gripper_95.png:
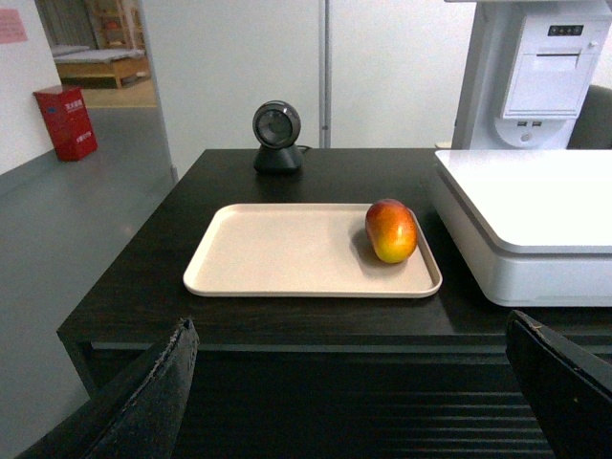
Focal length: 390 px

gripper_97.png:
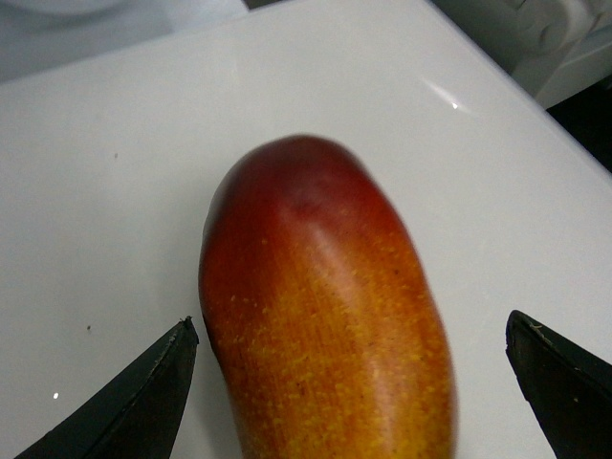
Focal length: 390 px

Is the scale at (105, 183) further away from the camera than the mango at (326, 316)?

yes

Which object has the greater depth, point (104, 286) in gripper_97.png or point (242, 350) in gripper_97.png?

Point (104, 286) in gripper_97.png is further.

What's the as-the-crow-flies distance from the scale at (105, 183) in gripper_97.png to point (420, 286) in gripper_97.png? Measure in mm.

The distance is about 144 millimeters.

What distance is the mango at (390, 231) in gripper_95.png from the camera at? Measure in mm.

It's 463 millimeters away.

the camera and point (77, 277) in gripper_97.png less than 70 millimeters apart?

no

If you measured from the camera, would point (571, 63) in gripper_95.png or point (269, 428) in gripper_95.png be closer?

Going with point (269, 428) in gripper_95.png.

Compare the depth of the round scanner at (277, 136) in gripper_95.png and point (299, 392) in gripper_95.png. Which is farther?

That's the round scanner at (277, 136) in gripper_95.png.

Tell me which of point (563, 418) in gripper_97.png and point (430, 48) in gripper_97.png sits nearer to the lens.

Should be point (563, 418) in gripper_97.png.

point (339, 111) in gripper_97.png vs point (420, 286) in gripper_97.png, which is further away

Point (339, 111) in gripper_97.png is more distant.

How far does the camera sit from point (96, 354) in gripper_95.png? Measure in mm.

Roughly 413 millimeters from the viewpoint.

